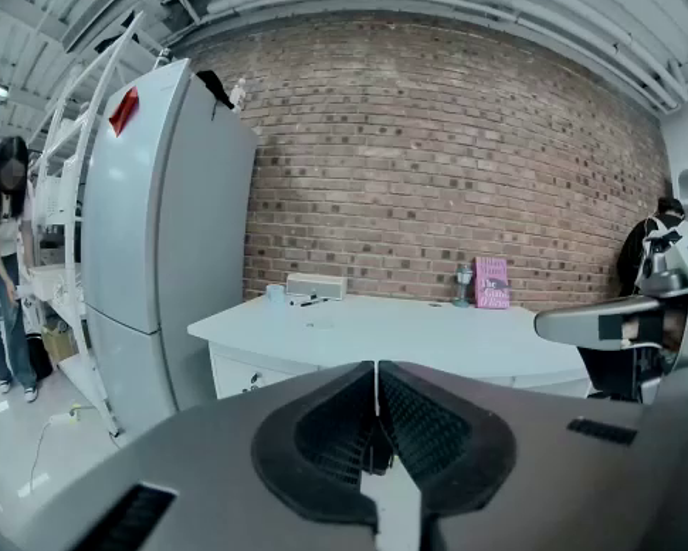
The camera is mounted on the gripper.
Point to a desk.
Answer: (389, 324)
